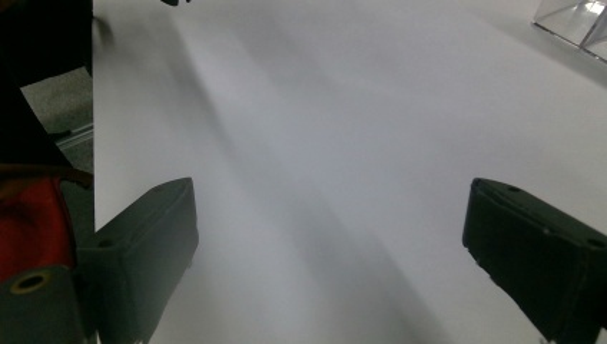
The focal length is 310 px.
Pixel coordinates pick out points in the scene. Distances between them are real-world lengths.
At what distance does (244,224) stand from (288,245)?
0.03 metres

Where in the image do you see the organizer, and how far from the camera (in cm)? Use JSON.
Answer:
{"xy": [577, 22], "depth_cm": 20.6}

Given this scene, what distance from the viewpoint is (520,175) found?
6.38 inches

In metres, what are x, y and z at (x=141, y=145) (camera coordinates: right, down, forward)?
(-0.109, -0.018, 0.209)

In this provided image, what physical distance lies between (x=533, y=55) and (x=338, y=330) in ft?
0.73

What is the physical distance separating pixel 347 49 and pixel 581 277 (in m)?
0.22

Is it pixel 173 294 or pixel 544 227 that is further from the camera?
pixel 173 294

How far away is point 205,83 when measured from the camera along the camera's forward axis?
0.24 metres

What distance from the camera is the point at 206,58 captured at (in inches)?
10.23

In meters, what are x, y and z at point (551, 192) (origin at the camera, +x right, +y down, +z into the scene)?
(0.125, 0.011, 0.154)

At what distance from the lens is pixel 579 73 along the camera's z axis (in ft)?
0.65

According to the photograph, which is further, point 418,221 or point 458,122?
point 458,122

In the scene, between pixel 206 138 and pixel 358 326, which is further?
pixel 206 138

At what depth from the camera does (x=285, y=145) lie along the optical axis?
0.19 metres

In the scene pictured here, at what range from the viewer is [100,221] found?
0.580 ft

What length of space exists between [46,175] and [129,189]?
9.36 inches

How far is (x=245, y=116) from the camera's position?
21.4 centimetres

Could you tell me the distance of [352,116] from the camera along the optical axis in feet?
0.66
